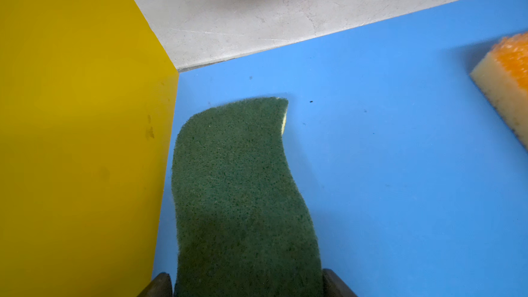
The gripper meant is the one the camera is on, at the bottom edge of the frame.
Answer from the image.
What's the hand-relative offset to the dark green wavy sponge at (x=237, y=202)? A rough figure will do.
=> left: 3 mm / up: 28 mm / forward: 25 mm
